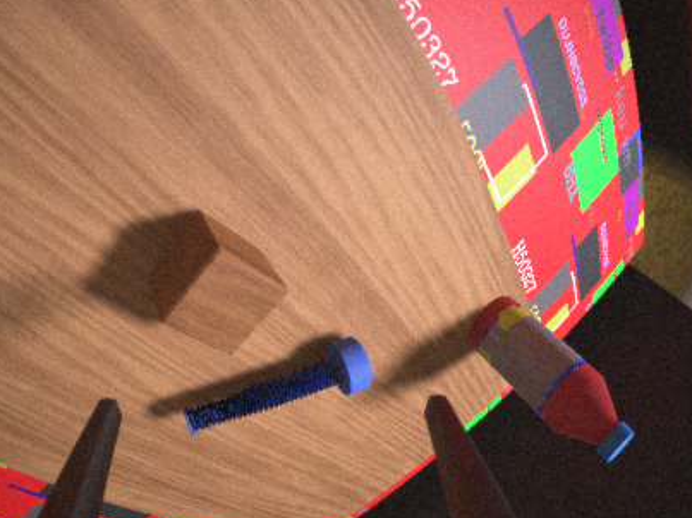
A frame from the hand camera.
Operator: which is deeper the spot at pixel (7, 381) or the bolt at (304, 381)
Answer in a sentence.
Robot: It would be the bolt at (304, 381).
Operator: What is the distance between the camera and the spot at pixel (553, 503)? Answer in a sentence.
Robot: I'd estimate 477 millimeters.
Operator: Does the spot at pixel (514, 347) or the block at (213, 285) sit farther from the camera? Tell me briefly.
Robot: Probably the spot at pixel (514, 347).
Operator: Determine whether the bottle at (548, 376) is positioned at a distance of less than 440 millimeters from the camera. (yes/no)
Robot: Yes
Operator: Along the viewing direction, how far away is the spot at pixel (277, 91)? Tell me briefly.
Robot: About 203 millimeters from the camera.
